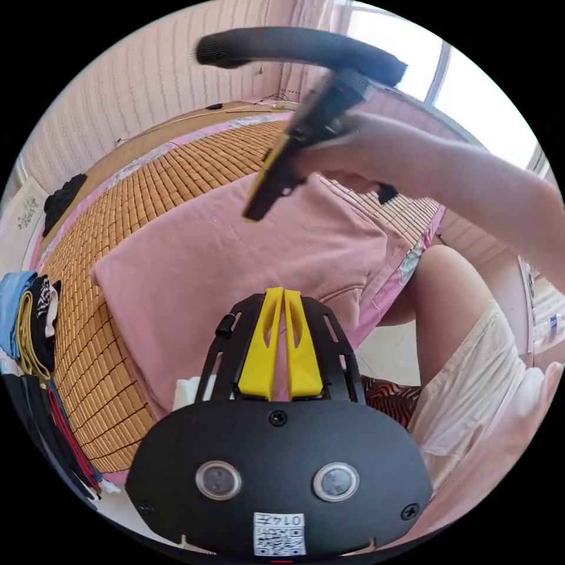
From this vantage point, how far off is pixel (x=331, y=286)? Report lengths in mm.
226 mm
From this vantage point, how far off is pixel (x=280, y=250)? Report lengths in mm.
249 mm
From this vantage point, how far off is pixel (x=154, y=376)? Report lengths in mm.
168 mm
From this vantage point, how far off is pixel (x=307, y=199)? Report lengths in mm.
296 mm
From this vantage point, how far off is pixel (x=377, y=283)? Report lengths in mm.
242 mm
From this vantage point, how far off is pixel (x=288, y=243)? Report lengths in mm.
254 mm
